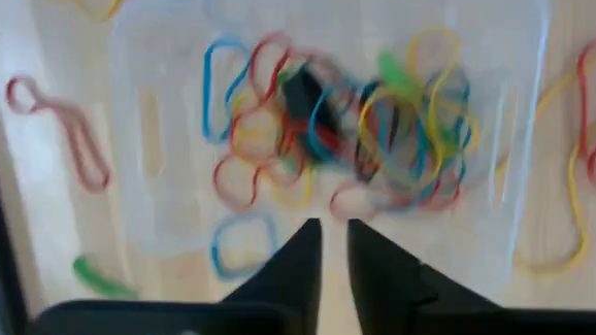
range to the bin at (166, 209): 27.9 centimeters
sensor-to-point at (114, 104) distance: 27.7 centimeters
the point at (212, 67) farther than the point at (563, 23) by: 6.1 centimeters
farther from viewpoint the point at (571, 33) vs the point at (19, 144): the point at (19, 144)
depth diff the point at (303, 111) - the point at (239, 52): -3.3 centimeters
